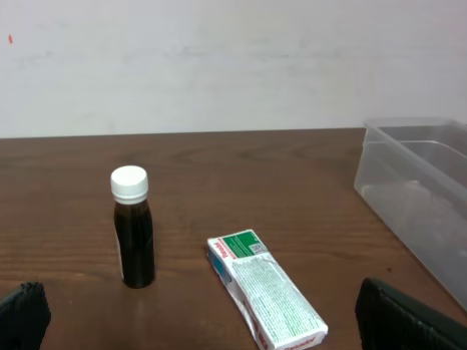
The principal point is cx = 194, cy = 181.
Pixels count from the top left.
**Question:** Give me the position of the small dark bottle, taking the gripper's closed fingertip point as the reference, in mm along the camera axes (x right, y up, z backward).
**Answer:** (-51, 35, -163)

